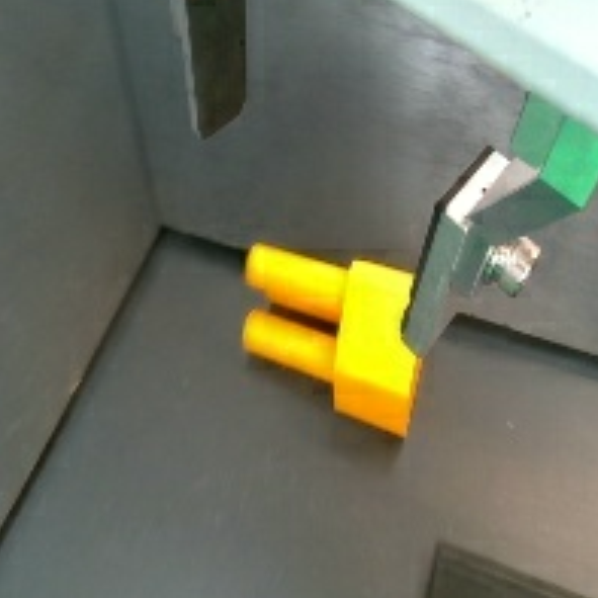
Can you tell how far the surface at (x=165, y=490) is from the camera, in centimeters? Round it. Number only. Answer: 25
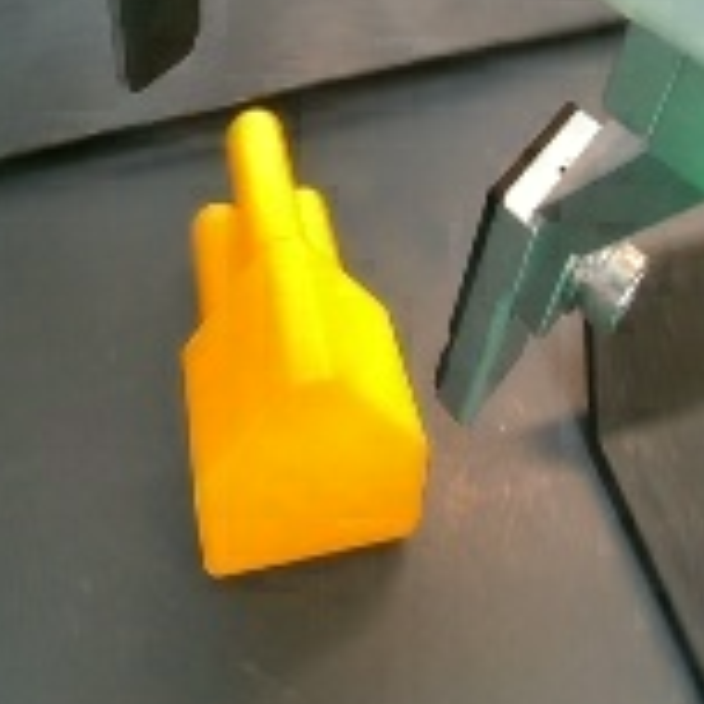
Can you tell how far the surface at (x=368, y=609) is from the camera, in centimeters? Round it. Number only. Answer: 21
